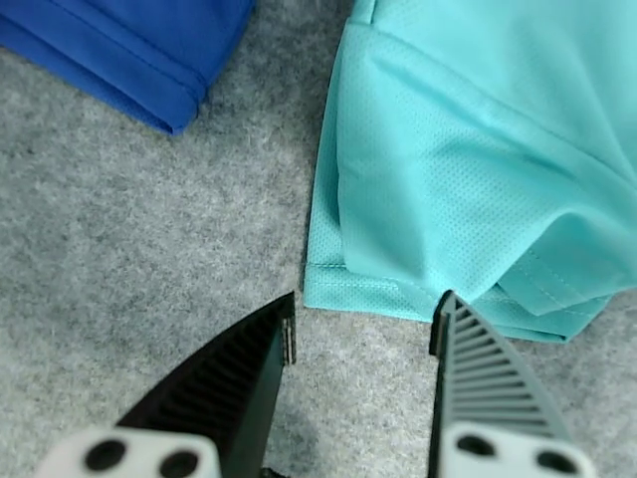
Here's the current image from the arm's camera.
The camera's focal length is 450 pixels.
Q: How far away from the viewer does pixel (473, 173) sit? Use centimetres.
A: 13.5 cm
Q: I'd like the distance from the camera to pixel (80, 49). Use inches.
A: 5.5 in
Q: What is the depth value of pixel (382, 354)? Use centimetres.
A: 17.7 cm
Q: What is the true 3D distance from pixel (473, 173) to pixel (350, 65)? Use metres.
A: 0.048 m
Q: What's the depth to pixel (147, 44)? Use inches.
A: 5.5 in
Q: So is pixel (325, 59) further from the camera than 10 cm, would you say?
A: Yep
